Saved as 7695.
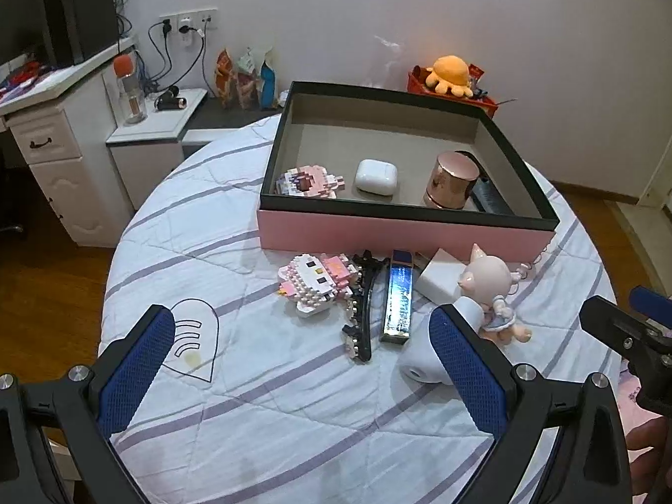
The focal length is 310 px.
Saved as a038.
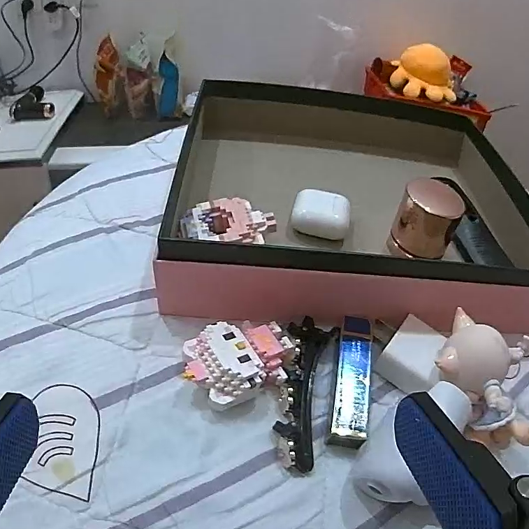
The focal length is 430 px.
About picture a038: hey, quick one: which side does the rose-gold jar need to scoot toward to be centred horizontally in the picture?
left
